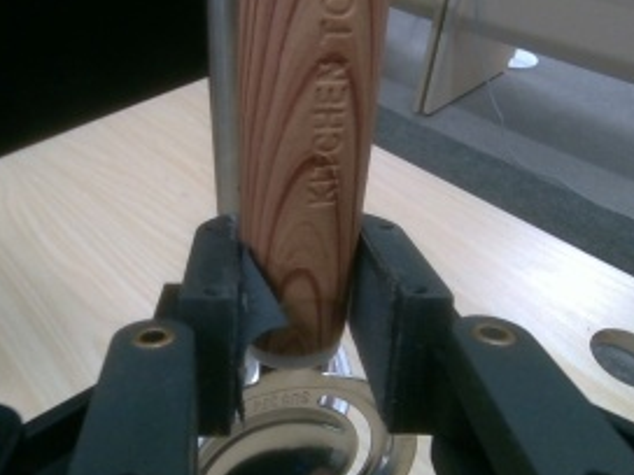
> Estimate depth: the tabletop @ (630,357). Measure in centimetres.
Its depth is about 38.8 cm.
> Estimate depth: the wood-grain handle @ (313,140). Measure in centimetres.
Its depth is about 8.3 cm.
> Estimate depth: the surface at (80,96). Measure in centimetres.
Its depth is about 131.4 cm.
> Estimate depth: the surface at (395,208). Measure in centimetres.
Its depth is about 48.3 cm.
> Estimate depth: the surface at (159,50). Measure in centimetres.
Its depth is about 143.4 cm.
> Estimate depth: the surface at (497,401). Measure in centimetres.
Its depth is about 6.3 cm.
